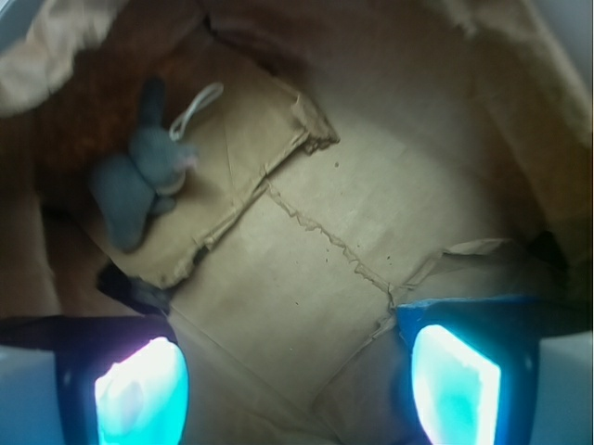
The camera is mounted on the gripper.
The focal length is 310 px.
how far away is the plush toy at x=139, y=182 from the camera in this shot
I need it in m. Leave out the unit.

0.16

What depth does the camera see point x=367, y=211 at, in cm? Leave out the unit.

18

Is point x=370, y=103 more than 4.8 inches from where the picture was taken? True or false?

True

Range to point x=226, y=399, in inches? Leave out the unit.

7

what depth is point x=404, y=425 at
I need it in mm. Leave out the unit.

165

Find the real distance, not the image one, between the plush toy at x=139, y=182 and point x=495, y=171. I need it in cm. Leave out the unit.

20

